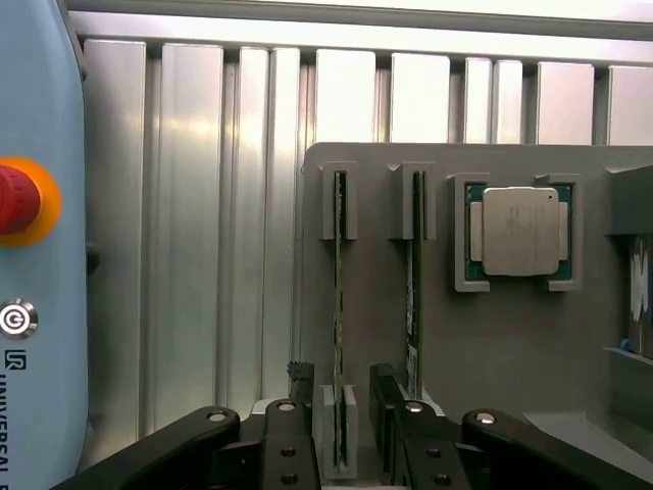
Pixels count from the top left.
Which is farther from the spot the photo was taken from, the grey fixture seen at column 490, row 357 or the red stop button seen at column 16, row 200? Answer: The grey fixture is further.
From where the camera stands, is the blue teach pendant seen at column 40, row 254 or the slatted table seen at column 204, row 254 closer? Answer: The blue teach pendant, I think.
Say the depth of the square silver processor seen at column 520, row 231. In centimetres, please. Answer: It's about 19.3 cm away.
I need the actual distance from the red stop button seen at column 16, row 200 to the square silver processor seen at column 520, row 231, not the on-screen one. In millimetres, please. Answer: roughly 216 mm
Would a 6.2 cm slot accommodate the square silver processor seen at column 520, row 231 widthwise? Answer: Yes
